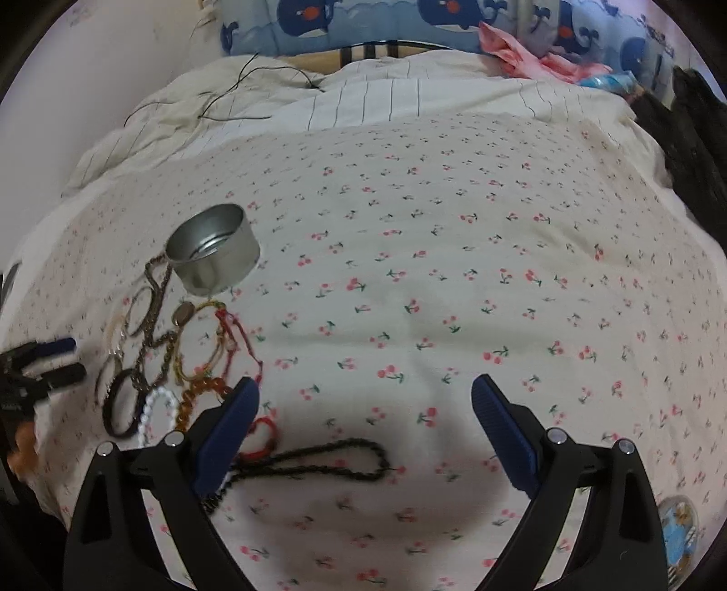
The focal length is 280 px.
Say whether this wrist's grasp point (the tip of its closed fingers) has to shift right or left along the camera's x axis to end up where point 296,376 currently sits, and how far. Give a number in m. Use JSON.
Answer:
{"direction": "left", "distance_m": 0.045}

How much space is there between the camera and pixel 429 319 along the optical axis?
184mm

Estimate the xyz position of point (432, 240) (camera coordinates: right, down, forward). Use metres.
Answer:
(0.055, -0.056, 0.223)

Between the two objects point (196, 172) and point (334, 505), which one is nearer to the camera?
point (334, 505)

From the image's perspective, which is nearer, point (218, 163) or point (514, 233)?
point (514, 233)

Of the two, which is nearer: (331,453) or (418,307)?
(331,453)

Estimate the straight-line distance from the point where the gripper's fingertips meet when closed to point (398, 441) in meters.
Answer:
0.045

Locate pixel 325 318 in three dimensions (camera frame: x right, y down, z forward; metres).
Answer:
(-0.027, 0.007, 0.194)

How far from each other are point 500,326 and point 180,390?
0.777 ft

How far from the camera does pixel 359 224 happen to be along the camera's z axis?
0.827ft

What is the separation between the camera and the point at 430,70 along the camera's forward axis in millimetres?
495

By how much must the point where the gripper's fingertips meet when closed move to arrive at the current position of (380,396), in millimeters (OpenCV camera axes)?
(8, 15, 33)

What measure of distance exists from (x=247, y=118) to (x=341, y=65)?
339 mm

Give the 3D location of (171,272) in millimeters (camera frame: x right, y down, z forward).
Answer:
(-209, -38, 253)

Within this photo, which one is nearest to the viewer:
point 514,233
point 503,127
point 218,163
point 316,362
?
point 316,362

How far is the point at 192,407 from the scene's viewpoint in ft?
0.547

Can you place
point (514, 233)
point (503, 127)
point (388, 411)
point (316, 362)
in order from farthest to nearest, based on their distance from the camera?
point (503, 127), point (514, 233), point (316, 362), point (388, 411)

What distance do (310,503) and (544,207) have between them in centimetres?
30.6

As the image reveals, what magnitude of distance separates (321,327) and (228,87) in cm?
79.8

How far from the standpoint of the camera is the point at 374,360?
0.175m

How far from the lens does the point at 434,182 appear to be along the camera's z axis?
0.885ft

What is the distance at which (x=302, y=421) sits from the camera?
0.161 metres

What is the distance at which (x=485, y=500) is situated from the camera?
0.115m

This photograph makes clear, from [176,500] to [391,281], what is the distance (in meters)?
0.184

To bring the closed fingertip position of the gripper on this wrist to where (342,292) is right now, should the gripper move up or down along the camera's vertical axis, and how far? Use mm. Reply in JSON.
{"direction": "up", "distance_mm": 48}

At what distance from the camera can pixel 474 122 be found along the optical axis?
0.336 metres
